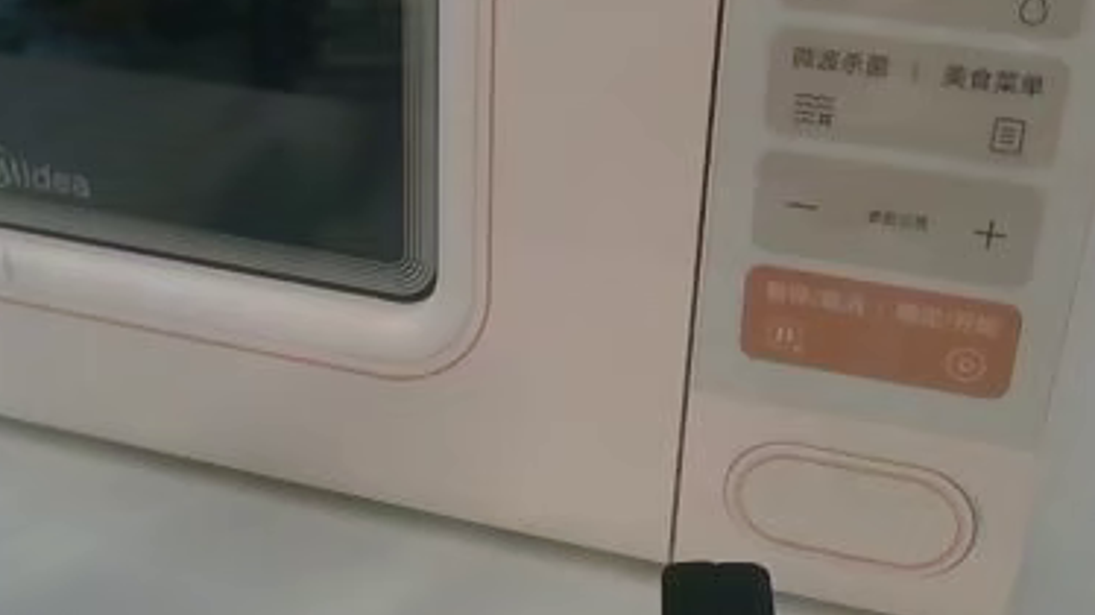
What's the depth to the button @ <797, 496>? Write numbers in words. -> Twenty-seven centimetres
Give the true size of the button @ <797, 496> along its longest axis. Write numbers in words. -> Six centimetres
